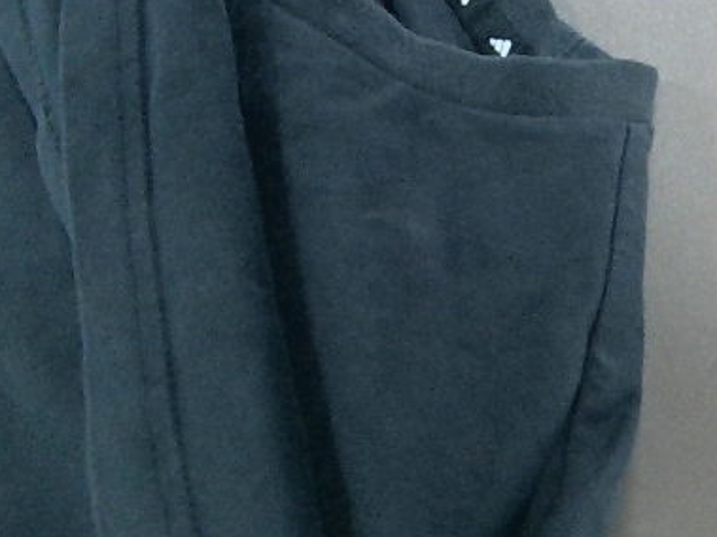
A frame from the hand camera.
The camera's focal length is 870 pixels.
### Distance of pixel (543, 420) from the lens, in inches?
roughly 8 in

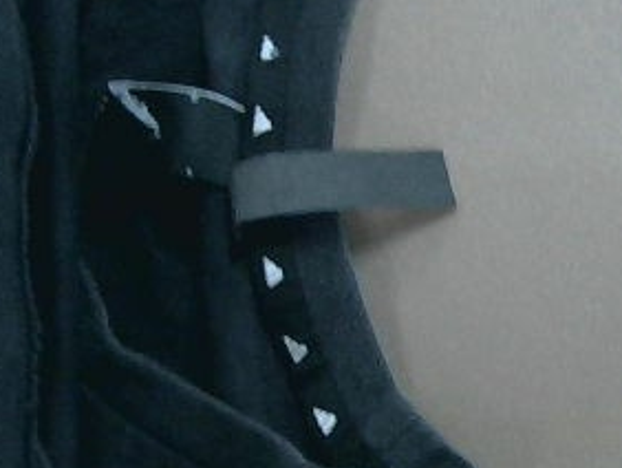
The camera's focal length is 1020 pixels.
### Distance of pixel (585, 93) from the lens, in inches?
roughly 10 in

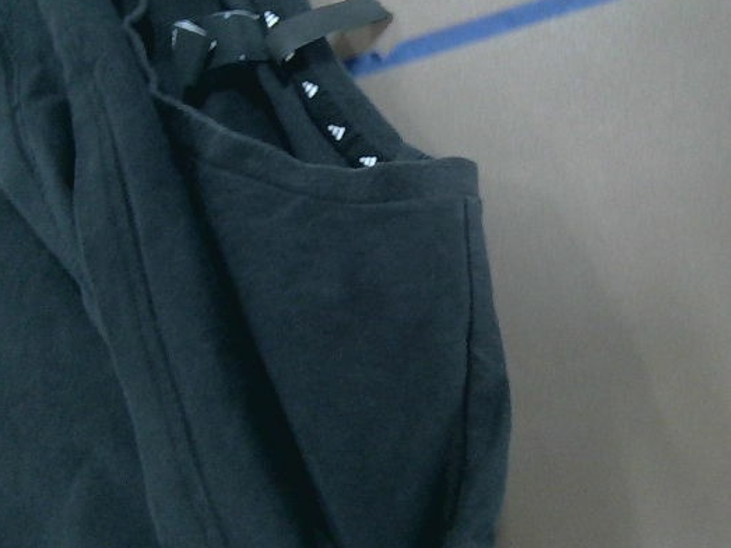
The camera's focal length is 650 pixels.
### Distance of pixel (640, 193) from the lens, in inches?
roughly 9 in

